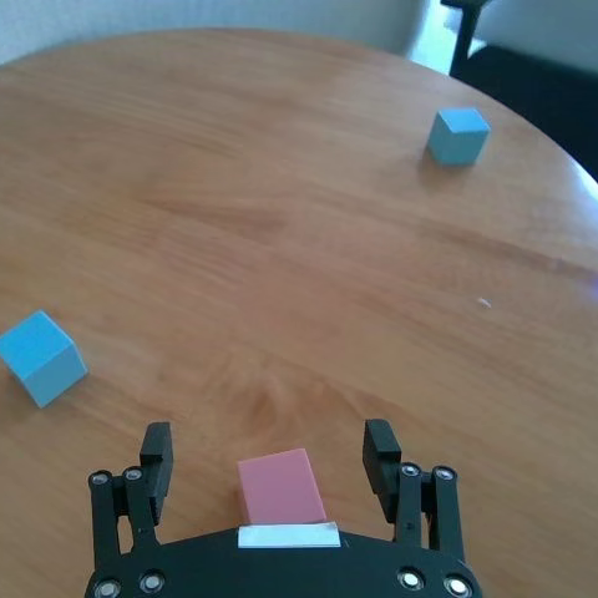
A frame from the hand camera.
[request] Quick one: is the light blue block at column 39, row 356 under 2 centimeters wide?
[reply] no
[request] How far does the camera sit from the pink block at column 279, row 490?
[reply] 19.8 centimeters
